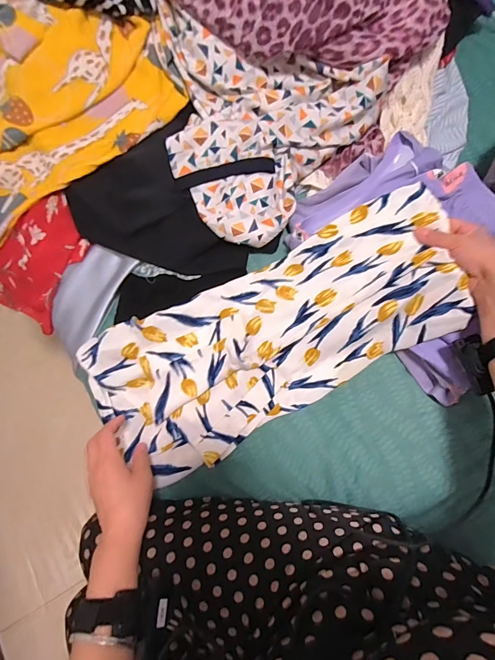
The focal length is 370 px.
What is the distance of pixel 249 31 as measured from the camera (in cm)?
51.7

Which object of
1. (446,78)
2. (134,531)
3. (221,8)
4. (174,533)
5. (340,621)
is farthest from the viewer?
(446,78)

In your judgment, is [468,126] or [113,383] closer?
[113,383]

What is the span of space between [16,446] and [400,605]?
3.405ft

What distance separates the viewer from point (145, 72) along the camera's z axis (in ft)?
1.80

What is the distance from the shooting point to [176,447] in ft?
1.65

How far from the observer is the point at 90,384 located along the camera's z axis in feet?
1.82

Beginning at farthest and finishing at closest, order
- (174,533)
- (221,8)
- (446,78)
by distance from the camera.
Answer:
1. (446,78)
2. (221,8)
3. (174,533)

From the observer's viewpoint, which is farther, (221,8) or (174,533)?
(221,8)

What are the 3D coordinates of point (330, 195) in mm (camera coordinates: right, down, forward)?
(133, -215, 587)

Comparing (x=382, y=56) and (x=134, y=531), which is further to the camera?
(x=382, y=56)

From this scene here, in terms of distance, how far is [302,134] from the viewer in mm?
558

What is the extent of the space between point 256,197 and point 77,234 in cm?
29.0

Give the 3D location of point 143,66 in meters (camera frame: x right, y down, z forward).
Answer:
(-0.155, -0.394, 0.546)

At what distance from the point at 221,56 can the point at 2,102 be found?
35.1 centimetres

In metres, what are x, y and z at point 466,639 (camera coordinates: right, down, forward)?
(0.124, 0.176, 0.208)

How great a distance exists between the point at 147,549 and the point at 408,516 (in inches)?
13.33

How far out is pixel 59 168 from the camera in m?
0.55

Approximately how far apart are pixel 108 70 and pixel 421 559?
0.75 m

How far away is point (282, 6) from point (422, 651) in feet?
2.28

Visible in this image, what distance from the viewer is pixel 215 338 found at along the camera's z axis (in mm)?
522

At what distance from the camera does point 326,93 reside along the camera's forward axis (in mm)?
595

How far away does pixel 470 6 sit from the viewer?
2.095ft
